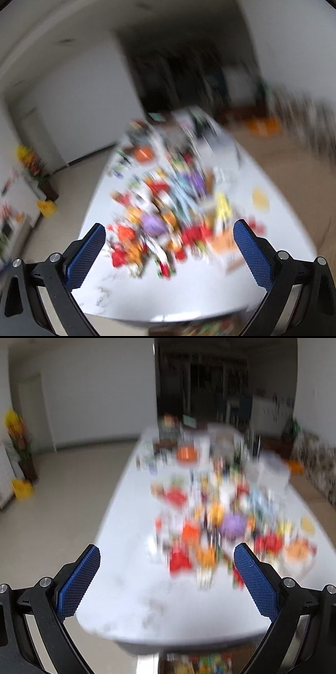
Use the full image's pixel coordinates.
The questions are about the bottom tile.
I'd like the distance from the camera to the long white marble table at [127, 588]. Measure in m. 0.38
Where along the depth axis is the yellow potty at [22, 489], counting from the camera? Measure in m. 1.86
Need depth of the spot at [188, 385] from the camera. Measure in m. 4.88
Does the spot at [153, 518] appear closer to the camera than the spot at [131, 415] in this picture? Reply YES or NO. YES
